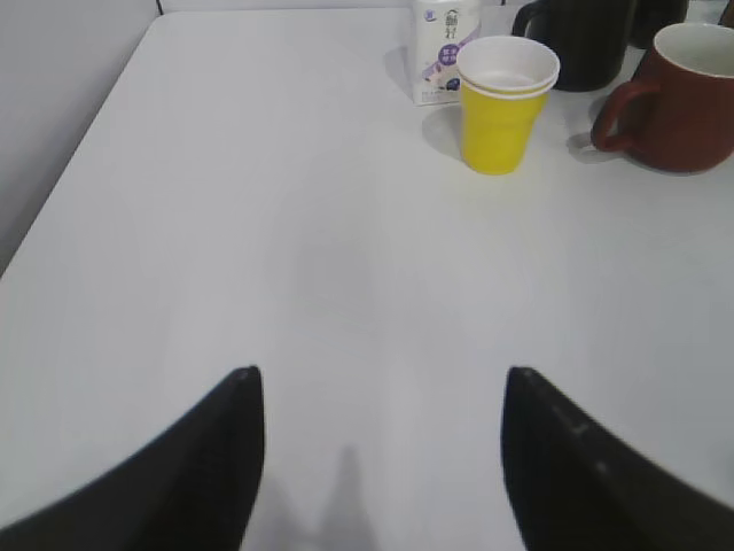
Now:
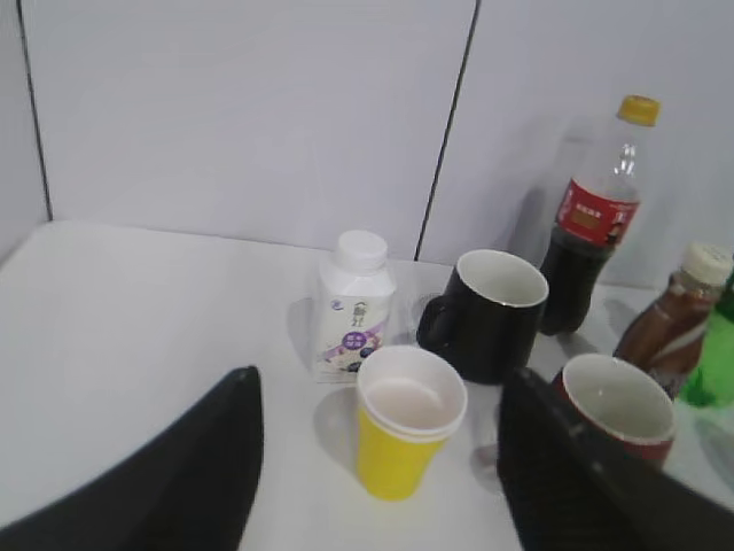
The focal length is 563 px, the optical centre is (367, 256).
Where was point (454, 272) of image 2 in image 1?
out of view
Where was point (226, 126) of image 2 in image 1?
out of view
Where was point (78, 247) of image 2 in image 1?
[191, 32]
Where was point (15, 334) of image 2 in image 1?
[161, 97]
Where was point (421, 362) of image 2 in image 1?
[514, 47]
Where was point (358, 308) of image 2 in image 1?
[450, 16]
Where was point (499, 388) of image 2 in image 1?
[593, 93]
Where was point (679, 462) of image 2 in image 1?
out of view
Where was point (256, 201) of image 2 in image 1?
out of view
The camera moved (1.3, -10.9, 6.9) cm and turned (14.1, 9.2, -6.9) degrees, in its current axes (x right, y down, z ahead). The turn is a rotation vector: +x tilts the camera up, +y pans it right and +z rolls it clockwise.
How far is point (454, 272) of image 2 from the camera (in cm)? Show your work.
Match in image 1: out of view, so can't triangulate
Depth ≈ 48.9 cm
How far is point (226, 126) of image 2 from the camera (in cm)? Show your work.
Match in image 1: out of view, so can't triangulate
Depth ≈ 56.0 cm
